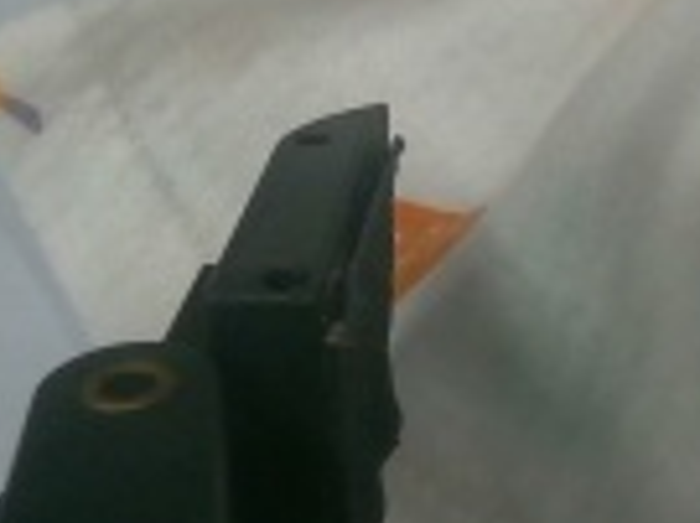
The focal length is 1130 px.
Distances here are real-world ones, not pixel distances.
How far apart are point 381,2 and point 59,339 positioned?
59 millimetres

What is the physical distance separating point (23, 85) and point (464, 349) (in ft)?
0.24

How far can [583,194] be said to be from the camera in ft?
0.34

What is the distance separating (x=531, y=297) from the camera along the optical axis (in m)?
0.10

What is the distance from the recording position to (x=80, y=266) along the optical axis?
138 mm

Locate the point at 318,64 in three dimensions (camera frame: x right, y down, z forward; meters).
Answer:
(-0.004, -0.026, 0.146)

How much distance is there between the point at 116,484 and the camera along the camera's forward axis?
6.4cm

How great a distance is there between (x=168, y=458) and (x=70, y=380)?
0.036ft

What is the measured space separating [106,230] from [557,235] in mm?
60

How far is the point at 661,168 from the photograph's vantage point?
10.5 cm

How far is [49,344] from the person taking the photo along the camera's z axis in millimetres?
137

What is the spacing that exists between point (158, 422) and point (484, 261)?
0.04 metres

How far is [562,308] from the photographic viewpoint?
101 mm

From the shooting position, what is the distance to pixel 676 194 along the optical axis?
0.343 ft

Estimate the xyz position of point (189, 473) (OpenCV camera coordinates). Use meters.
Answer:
(-0.008, 0.011, 0.064)

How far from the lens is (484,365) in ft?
0.34

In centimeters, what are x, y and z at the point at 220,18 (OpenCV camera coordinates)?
(-1.7, -3.2, 14.7)
